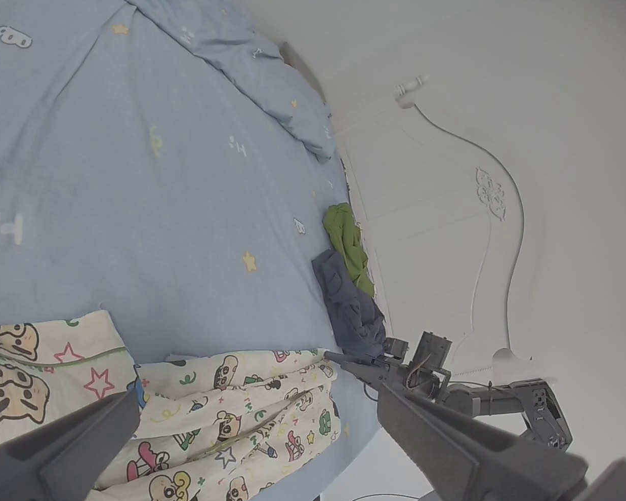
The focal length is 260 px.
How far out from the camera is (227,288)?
13.73 inches

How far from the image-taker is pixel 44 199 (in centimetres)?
15.8

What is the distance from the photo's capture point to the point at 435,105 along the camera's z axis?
3.758ft

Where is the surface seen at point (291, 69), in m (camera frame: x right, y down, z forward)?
(-0.051, -0.633, 0.821)

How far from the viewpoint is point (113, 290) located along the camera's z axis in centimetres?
20.2

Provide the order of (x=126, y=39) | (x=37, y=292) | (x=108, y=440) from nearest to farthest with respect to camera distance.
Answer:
(x=108, y=440), (x=37, y=292), (x=126, y=39)

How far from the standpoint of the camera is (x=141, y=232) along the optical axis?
0.250 meters

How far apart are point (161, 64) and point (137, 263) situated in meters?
0.374

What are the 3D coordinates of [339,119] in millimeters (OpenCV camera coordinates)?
(168, -736, 1425)

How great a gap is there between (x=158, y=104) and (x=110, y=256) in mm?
262

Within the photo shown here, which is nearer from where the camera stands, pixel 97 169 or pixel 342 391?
pixel 97 169

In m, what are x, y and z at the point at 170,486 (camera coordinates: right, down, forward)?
(-0.113, 0.206, 0.153)

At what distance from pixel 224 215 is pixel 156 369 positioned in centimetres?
25.2

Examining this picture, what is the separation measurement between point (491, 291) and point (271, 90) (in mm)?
961

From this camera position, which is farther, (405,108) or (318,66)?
(318,66)

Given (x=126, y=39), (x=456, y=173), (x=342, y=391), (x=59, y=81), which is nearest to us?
(x=59, y=81)

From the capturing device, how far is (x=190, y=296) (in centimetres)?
28.6

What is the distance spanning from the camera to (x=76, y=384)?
13.3 cm

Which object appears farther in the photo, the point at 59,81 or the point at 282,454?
the point at 282,454

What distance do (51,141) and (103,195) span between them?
0.271 feet

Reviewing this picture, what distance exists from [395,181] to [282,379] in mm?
1006

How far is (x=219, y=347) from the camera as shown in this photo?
30.1 cm

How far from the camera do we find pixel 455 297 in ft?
3.003
